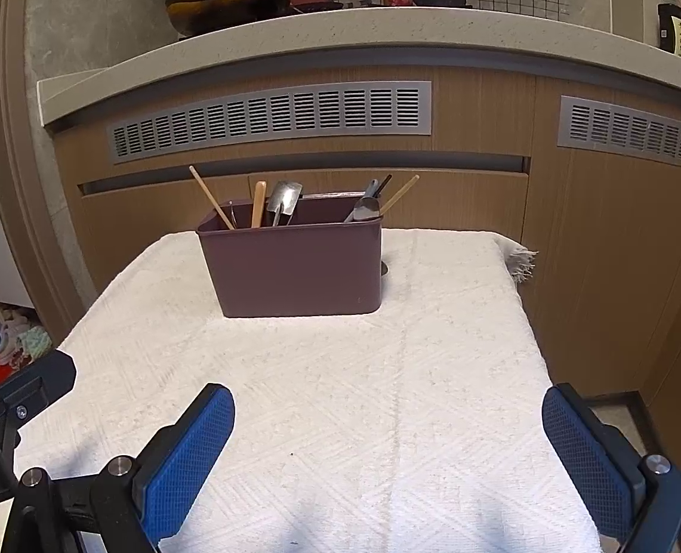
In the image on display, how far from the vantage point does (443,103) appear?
1.513 feet

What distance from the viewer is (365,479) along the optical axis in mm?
223

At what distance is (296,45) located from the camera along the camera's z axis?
1.424 ft

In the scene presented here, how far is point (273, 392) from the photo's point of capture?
0.989 ft

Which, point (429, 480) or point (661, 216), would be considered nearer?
point (429, 480)

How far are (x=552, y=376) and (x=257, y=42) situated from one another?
0.829m

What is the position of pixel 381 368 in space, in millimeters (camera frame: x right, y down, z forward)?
(35, 81, 316)

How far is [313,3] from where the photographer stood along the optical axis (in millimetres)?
860

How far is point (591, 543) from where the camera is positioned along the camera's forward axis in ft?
0.474

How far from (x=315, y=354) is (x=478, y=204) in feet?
1.149

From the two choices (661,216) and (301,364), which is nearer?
(301,364)

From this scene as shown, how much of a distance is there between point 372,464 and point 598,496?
19.5cm

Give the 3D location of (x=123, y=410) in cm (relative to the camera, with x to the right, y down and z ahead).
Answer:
(-20.8, 12.3, 28.6)

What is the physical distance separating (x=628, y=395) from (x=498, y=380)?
2.548 feet

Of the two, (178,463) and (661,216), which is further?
(661,216)

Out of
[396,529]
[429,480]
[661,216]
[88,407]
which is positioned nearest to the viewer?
[396,529]

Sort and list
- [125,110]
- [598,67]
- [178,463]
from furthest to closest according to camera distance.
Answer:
[125,110], [598,67], [178,463]

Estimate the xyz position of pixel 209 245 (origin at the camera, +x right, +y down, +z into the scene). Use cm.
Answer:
(-13.2, -3.1, 35.4)

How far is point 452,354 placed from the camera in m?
0.320

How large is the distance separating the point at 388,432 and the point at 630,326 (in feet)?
2.097

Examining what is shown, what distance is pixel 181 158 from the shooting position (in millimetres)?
577

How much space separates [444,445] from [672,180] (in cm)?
59.2

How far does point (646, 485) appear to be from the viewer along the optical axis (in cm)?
4.8
